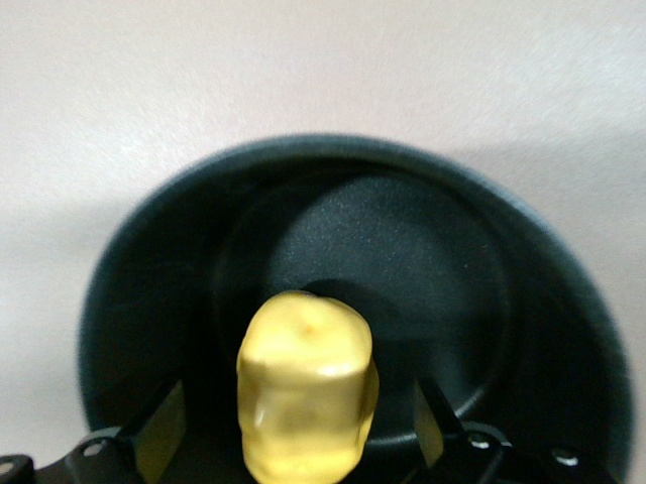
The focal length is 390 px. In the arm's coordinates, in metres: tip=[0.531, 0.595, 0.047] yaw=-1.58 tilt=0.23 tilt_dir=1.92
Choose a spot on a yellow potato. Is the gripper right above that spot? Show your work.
Yellow potato: pixel (308, 398)
Going straight down, the gripper lands at: (299, 385)
Offset right in the image ~ 0.008 m
Offset up in the image ~ 0.004 m
Image right, in the arm's axes = (cos(yaw), sin(yaw)) = (cos(-1.58), sin(-1.58)) = (-0.009, -1.000)
Image up, in the arm's axes = (-sin(yaw), cos(yaw)) = (1.000, -0.009)
Move = offset right * image right + offset up * image up = 0.008 * (-0.009, -1.000) + 0.004 * (1.000, -0.009) = (0.004, -0.008) m
Goal = tip + move = (0.531, 0.595) + (0.004, -0.008) = (0.535, 0.587) m
Distance to move = sqrt(0.004**2 + (-0.008)**2) = 0.009 m
Lined up (within 0.02 m)? 0.009 < 0.02, so yes
